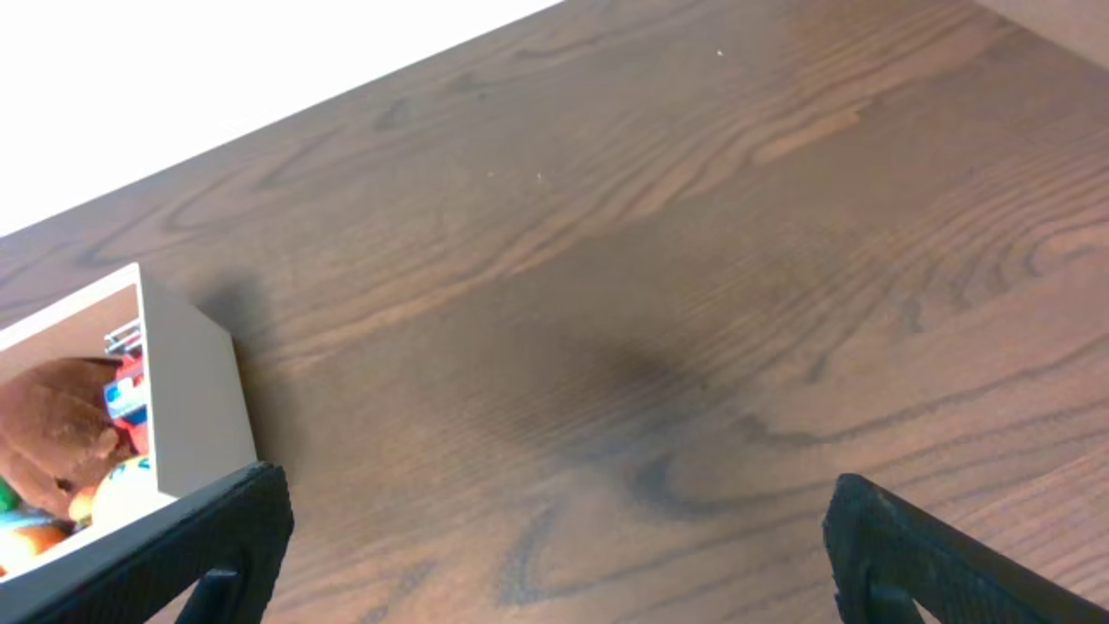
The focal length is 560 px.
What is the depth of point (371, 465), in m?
0.379
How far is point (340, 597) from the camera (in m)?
0.337
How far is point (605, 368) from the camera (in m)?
0.384
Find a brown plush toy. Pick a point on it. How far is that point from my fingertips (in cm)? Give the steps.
Where the fingertips would meet: pixel (548, 516), depth ≈ 9.5 cm
Brown plush toy: pixel (63, 444), depth ≈ 35.2 cm
Forward = object depth - fingertip depth = 35.2 - 9.5 = 25.7 cm
Right of the fingertips ≈ -30.7 cm
Down from the fingertips ≈ 5.0 cm
Straight-line distance = sqrt(forward^2 + right^2 + down^2) = sqrt(25.7^2 + (-30.7)^2 + 5.0^2) = 40.3 cm
